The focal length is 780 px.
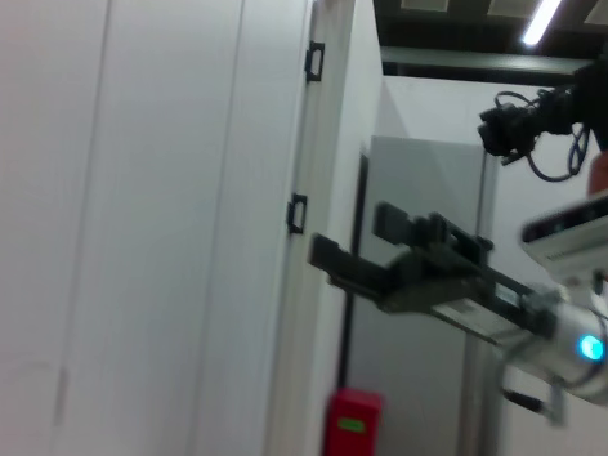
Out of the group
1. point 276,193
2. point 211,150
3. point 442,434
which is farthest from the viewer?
point 442,434

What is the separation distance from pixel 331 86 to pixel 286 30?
415mm

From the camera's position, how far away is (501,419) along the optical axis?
2182 millimetres

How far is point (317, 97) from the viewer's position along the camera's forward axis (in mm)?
1495

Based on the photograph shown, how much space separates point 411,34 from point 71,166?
3.336m

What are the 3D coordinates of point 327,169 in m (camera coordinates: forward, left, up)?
(1.478, -0.045, 0.110)

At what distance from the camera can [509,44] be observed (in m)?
3.665

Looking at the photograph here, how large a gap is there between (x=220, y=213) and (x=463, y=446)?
1.392 metres

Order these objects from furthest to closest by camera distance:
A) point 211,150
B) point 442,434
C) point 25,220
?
point 442,434 > point 211,150 > point 25,220

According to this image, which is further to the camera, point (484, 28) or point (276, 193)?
point (484, 28)

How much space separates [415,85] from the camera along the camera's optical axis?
7.872 ft

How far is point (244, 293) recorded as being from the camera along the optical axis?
0.983m

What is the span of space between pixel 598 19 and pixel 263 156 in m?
2.845

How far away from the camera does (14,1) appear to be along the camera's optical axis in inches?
17.33

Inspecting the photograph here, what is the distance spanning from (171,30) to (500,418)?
70.37 inches

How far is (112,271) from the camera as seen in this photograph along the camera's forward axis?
0.597 m

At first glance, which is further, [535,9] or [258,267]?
[535,9]

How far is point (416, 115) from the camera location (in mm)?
2379

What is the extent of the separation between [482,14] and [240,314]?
287.9cm

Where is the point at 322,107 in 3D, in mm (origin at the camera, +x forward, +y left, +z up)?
(1492, -35, 228)

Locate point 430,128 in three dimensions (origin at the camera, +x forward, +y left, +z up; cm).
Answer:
(237.7, -38.1, 30.0)

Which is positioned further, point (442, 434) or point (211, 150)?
point (442, 434)

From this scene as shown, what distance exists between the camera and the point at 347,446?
1866 mm
